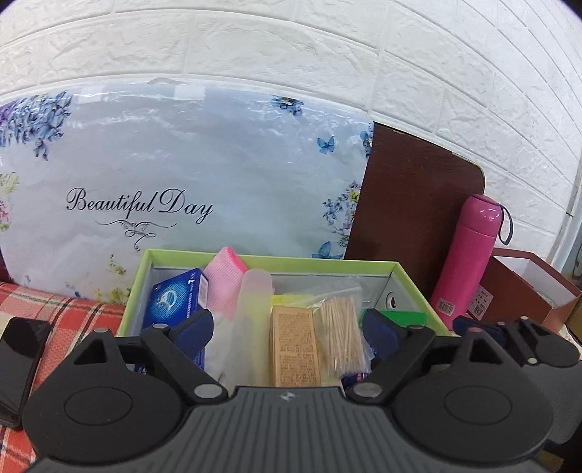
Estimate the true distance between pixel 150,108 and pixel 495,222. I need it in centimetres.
That's roughly 41.3 cm.
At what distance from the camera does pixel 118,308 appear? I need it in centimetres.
Maybe 27.9 cm.
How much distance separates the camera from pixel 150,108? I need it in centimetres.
Somewhere near 20.2 cm.
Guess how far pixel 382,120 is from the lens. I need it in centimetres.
Roughly 26.9 cm from the viewpoint.
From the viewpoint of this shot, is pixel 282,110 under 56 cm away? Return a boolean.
True
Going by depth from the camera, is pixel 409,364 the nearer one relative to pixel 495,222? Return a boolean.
True
